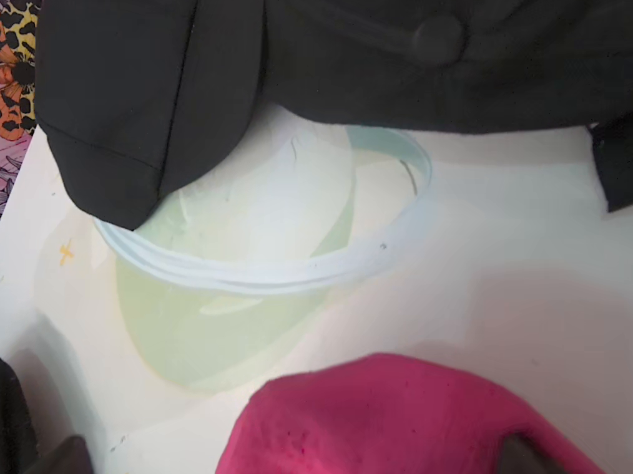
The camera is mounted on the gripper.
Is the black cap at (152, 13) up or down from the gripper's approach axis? Move the gripper up.
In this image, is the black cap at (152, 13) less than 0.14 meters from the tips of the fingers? no
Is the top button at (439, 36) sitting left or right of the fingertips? Easy: right.
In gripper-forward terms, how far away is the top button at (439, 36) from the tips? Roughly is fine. 3 inches or so.
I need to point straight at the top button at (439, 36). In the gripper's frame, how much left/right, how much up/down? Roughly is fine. You'd move 2 inches right and 3 inches up.
